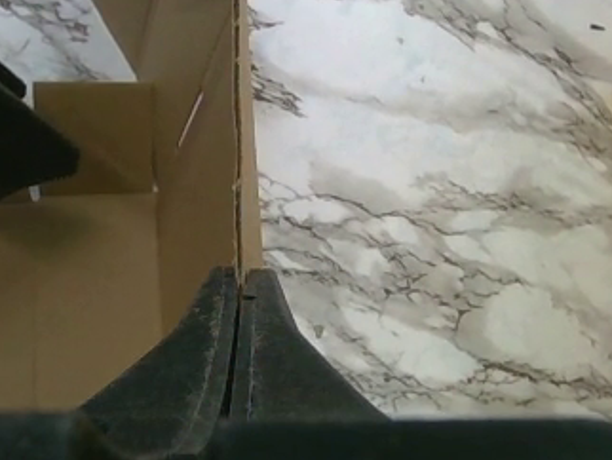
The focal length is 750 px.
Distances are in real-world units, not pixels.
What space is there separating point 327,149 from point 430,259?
81 mm

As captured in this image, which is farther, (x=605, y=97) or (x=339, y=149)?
(x=605, y=97)

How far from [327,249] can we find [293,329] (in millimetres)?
281

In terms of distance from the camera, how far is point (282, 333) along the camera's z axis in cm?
10.8

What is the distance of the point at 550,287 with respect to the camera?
0.419m

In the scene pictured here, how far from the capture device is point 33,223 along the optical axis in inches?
13.99

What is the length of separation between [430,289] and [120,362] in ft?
0.537

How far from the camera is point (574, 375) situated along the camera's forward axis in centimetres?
40.8

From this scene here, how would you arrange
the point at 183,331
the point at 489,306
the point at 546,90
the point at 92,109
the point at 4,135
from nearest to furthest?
the point at 183,331 < the point at 4,135 < the point at 92,109 < the point at 489,306 < the point at 546,90

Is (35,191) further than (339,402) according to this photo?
Yes

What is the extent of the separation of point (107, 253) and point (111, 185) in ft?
0.114

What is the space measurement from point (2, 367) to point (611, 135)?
366mm

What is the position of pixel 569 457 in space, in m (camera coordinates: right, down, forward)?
(0.012, 0.010, 0.034)

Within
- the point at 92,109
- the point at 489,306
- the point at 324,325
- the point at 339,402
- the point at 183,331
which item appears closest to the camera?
the point at 339,402

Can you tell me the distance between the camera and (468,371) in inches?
15.48

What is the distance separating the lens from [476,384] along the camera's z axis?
0.392 m

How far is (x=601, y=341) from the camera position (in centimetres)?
41.8

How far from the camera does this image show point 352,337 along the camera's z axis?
1.254 ft

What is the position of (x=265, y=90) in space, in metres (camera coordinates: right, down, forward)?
(-0.023, -0.077, 0.409)

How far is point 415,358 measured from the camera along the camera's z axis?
388 mm

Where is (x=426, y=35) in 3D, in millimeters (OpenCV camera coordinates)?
(72, -117, 446)

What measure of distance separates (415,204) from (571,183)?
0.331 ft
